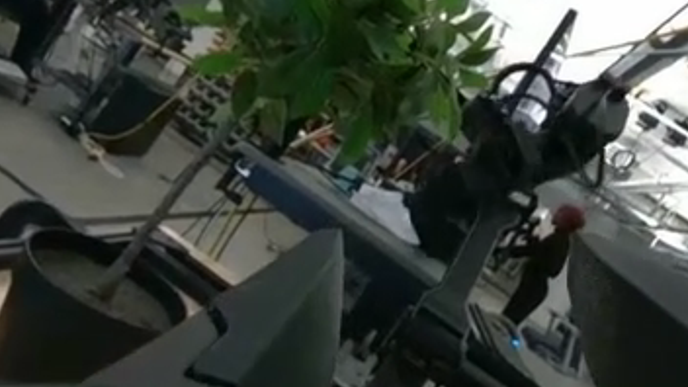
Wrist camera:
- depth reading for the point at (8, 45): 403 centimetres
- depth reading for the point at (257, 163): 117 centimetres
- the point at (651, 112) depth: 424 centimetres
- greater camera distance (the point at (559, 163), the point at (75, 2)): The point at (75, 2)
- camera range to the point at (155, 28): 403 centimetres
